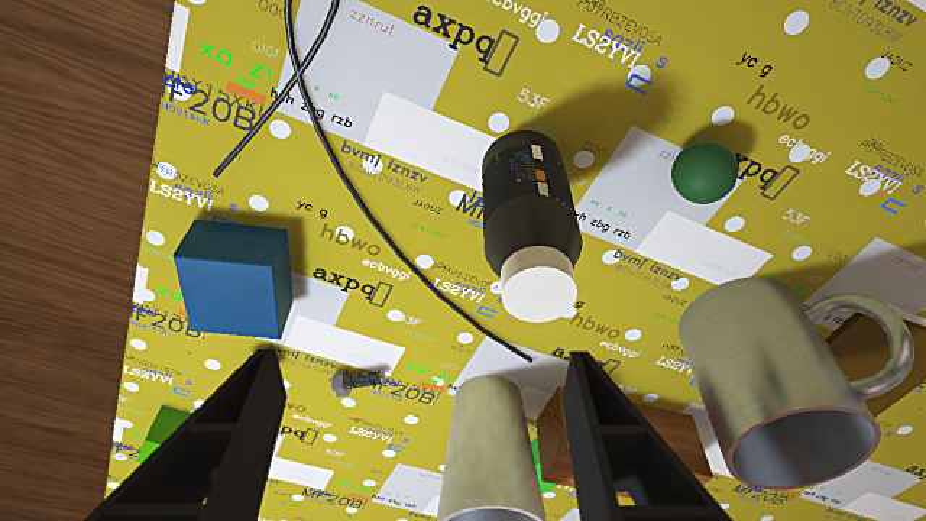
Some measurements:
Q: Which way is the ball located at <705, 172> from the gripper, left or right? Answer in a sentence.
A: To line up with the ball located at <705, 172>, the gripper must shift right.
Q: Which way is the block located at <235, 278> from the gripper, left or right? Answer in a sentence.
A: To line up with the block located at <235, 278>, the gripper must shift left.
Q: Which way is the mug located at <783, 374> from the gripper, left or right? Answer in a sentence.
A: To line up with the mug located at <783, 374>, the gripper must shift right.
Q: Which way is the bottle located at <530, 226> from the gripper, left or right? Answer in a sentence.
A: To line up with the bottle located at <530, 226>, the gripper must shift right.
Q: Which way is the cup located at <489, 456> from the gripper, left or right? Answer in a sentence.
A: To line up with the cup located at <489, 456>, the gripper must shift right.
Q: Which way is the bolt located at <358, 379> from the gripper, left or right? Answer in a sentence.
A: To line up with the bolt located at <358, 379>, the gripper must shift left.
